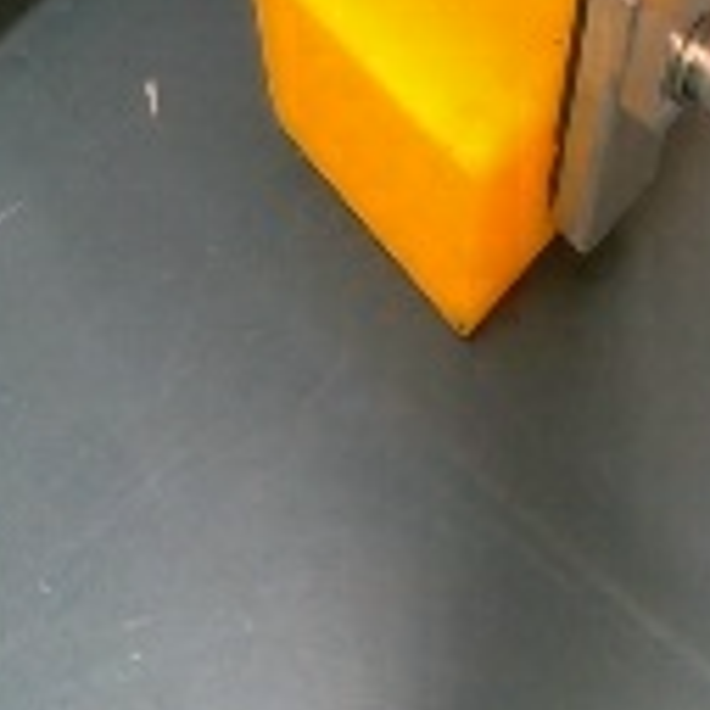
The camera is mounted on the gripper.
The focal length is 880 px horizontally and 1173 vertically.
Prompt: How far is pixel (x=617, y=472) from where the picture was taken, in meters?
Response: Roughly 0.130 m.

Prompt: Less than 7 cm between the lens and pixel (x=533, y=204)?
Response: nope

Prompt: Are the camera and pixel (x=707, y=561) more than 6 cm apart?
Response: yep

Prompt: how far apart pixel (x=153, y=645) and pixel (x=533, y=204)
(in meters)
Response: Approximately 0.073 m.

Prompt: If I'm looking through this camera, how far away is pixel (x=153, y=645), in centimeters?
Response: Estimated at 12.7 cm.

